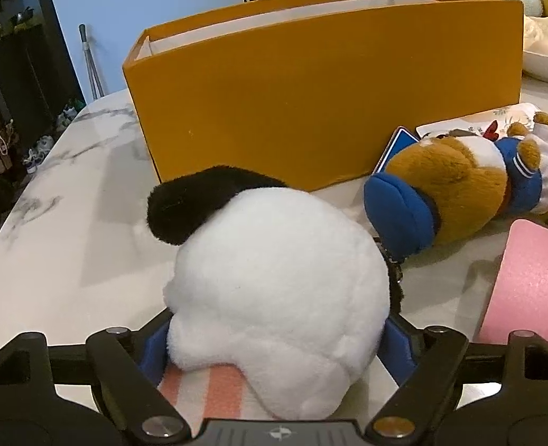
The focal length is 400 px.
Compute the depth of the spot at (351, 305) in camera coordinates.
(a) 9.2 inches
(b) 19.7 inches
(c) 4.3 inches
c
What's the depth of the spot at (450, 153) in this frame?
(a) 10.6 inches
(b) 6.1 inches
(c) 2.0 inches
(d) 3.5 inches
b
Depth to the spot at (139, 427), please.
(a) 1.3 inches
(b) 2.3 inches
b
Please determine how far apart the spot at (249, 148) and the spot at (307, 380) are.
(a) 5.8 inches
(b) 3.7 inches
a
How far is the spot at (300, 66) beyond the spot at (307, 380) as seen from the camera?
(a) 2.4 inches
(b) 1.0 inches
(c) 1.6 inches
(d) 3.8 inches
d
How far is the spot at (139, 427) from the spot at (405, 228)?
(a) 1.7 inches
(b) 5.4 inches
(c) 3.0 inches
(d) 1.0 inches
b
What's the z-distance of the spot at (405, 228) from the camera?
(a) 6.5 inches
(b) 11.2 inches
a
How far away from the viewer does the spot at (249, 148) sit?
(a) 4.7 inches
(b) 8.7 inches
b
